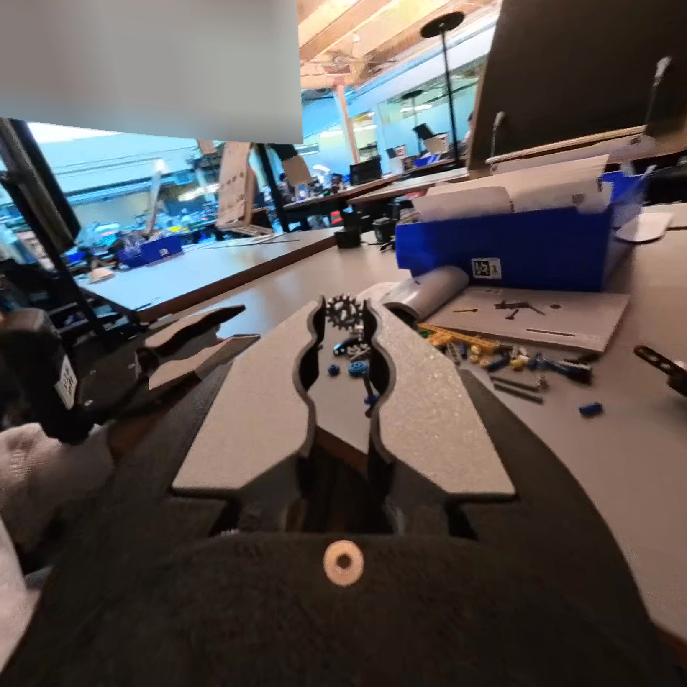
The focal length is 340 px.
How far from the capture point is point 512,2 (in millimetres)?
547

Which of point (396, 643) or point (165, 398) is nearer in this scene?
point (396, 643)

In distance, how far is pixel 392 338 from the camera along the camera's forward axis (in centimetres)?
10.6

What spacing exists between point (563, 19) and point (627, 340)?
1.725ft

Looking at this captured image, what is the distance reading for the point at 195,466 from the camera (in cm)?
6.9

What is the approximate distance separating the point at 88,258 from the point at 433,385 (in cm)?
308.2

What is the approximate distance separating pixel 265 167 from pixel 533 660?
2.017 m

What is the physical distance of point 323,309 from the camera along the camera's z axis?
132 millimetres

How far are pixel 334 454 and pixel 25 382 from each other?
24.3cm

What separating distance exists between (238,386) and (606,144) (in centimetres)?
58.3

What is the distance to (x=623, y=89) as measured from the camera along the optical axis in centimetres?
42.7

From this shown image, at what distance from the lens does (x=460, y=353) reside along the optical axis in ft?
1.133

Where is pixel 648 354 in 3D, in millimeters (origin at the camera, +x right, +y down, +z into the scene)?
(213, 7, 234)

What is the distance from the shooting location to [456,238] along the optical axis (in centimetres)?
46.7

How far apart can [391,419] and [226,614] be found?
0.046 metres

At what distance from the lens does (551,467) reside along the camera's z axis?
0.069 m

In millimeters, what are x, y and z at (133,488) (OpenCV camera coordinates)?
(-40, 27, 65)

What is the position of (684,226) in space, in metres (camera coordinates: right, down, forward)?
(0.511, -0.176, 0.493)

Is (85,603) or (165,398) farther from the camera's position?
(165,398)

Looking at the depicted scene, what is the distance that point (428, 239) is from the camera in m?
0.499
